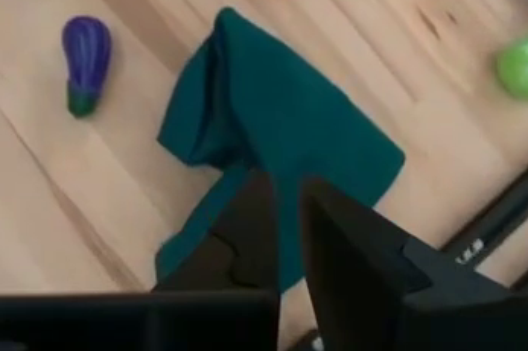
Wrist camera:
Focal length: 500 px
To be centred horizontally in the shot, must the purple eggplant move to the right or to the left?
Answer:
right
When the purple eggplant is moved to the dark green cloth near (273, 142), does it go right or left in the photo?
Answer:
right
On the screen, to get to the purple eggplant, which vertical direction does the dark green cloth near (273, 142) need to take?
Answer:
up
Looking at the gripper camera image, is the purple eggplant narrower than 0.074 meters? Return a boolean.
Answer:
true
